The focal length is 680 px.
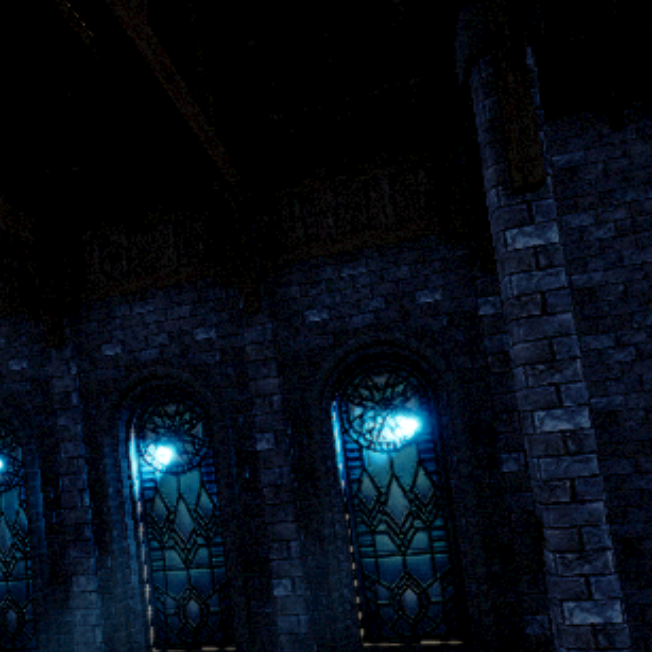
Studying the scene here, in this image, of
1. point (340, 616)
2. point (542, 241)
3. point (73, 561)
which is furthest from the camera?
point (73, 561)

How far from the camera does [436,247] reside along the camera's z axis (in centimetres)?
931

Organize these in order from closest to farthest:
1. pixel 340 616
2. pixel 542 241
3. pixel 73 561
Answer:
1. pixel 542 241
2. pixel 340 616
3. pixel 73 561

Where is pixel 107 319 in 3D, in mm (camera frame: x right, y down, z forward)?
(-3226, -78, 9637)

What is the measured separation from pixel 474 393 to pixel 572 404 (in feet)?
9.36

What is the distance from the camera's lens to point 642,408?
28.7 feet

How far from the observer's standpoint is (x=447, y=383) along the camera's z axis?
876cm

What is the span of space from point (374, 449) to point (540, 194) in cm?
417

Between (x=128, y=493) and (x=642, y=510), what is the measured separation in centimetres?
647

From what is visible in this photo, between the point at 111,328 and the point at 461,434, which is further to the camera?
the point at 111,328

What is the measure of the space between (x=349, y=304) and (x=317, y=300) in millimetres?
425

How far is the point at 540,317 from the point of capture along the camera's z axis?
6.27 metres

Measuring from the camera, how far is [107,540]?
9.09 meters

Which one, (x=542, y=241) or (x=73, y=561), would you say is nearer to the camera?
(x=542, y=241)

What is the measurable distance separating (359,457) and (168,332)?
10.5ft

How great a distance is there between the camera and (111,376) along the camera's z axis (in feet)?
31.1

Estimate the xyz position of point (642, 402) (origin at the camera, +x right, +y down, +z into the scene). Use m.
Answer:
(3.59, 0.97, 8.76)

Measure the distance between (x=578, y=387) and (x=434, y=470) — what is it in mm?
3447

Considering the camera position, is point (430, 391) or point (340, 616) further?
point (430, 391)

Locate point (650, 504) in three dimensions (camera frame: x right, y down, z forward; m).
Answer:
(3.67, 2.14, 8.56)

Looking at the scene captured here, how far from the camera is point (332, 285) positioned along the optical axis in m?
9.38

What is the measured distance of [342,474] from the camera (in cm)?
932

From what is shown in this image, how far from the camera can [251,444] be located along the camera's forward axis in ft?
29.9
